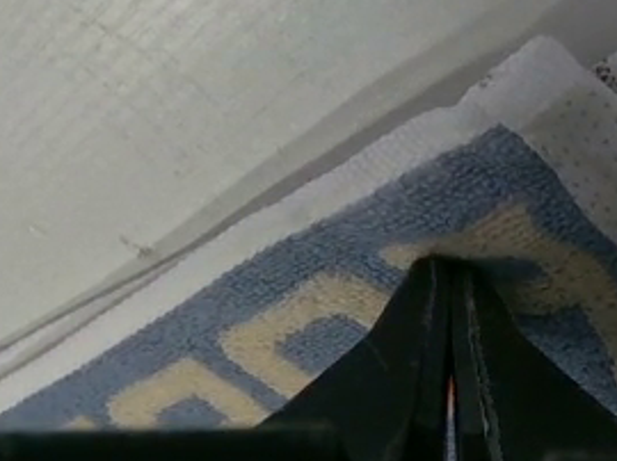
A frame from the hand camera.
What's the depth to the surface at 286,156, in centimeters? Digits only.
15.2
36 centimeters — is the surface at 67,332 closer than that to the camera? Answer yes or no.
Yes.
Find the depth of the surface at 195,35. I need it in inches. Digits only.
5.7
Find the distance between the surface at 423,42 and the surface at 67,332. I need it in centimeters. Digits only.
10.9
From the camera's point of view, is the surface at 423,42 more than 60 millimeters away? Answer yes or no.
Yes.
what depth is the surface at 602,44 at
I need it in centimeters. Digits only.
12.0
